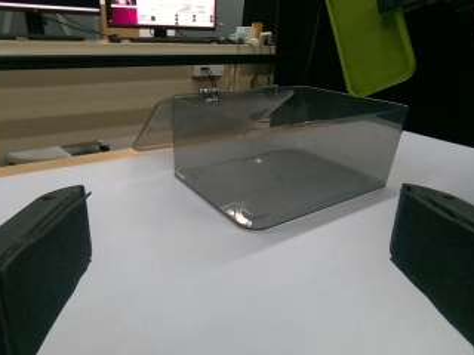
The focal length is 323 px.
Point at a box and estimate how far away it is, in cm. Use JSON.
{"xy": [290, 170], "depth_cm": 28.7}
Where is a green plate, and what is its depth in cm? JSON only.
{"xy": [370, 45], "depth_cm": 36.9}
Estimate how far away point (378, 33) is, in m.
0.363
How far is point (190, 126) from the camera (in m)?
0.340
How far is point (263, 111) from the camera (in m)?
0.470
